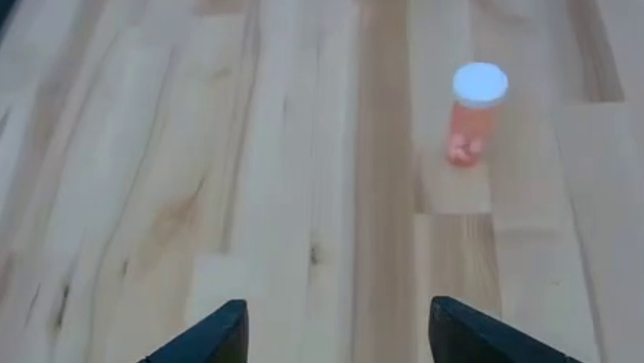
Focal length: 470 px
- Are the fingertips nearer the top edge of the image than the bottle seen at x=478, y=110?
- No.
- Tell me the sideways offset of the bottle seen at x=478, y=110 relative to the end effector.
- Right: 84 mm.
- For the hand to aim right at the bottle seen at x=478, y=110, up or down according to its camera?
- Up.
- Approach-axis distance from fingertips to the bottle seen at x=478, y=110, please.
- 154 mm.
